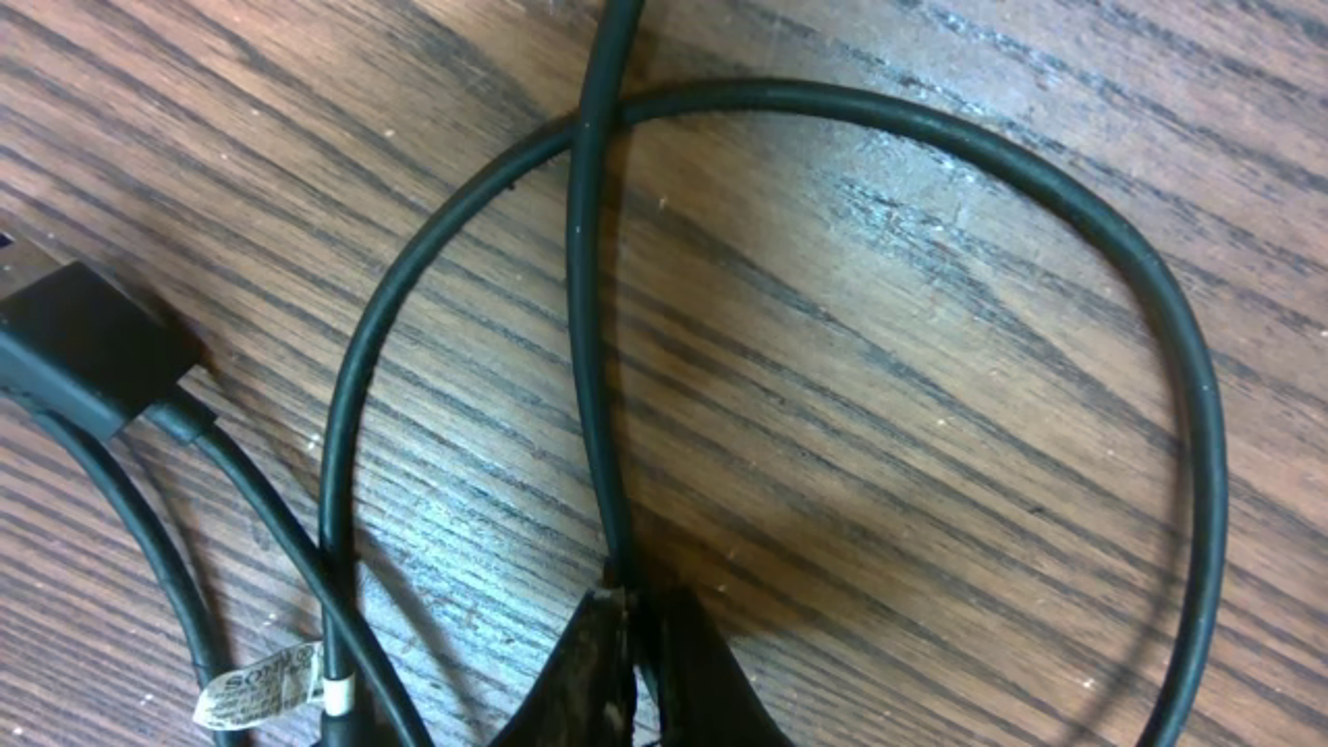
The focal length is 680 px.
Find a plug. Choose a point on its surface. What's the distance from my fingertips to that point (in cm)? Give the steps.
Where the fingertips would meet: pixel (656, 617), depth ≈ 9.5 cm
Plug: pixel (94, 355), depth ≈ 8.1 cm
Ahead = object depth - fingertip depth = 8.1 - 9.5 = -1.4 cm
Right of the fingertips ≈ -6.8 cm
Down from the fingertips ≈ -3.7 cm
Straight-line distance = √(ahead² + right² + down²) = √((-1.4)² + (-6.8)² + (-3.7)²) = 7.9 cm
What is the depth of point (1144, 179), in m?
0.08
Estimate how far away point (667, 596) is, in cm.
8.8
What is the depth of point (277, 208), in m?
0.09
